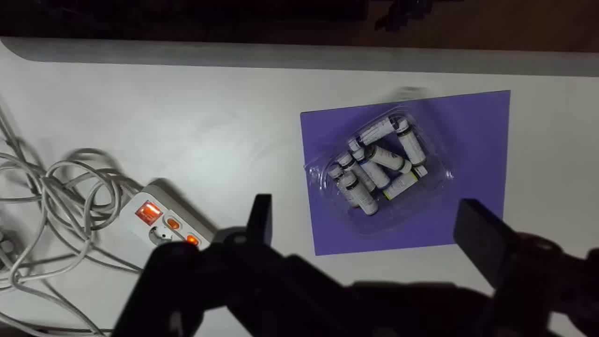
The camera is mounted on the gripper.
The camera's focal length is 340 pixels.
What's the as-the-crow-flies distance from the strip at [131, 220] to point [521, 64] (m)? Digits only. 0.656
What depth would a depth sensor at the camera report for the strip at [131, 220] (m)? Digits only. 0.560
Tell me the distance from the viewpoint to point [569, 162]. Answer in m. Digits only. 0.560
